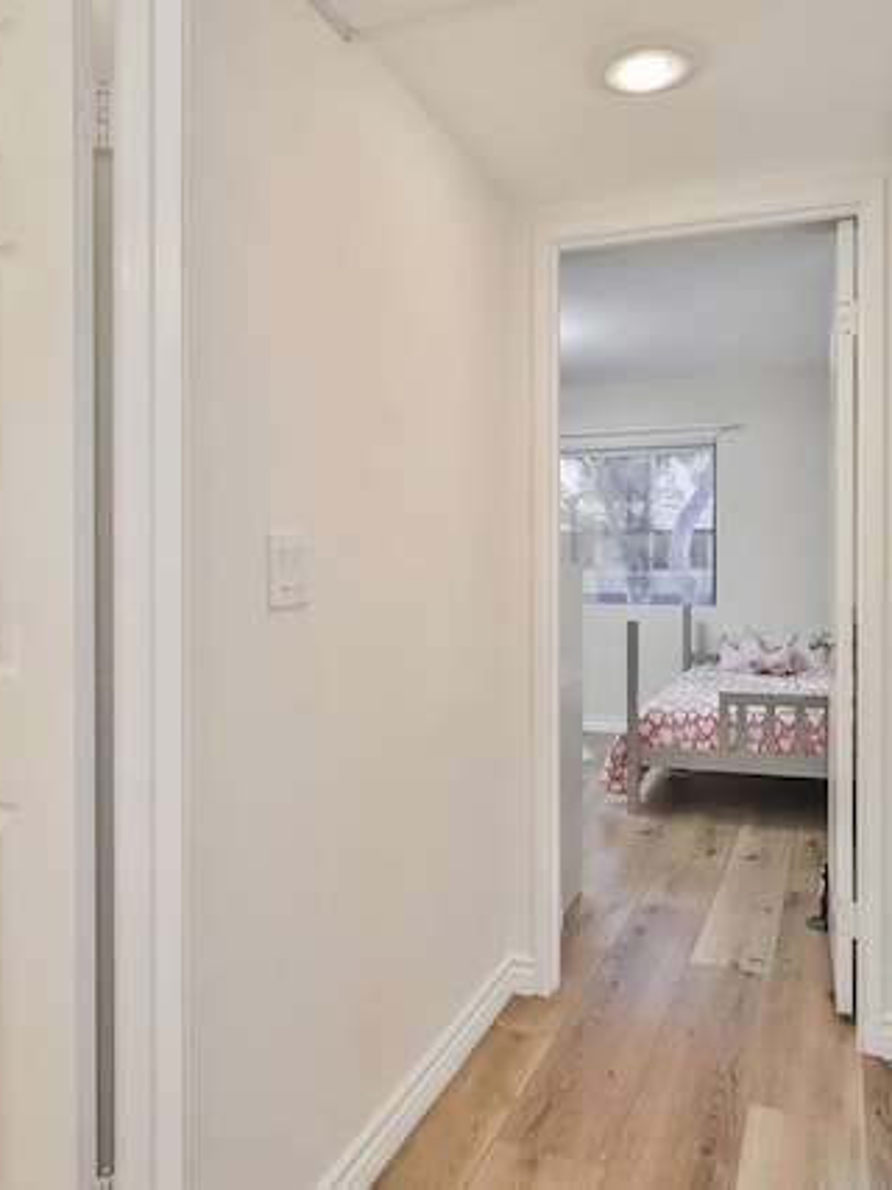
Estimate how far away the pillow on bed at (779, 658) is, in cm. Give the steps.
Opposite edges: (748, 666), (810, 666)
Actual size ≈ 34.8 cm
Size in pixels = 810 − 748 = 62 px
Focal length ≈ 930 px
Depth = focal length × actual size / size in pixels = 930 × 34.8 / 62 = 522.0 cm
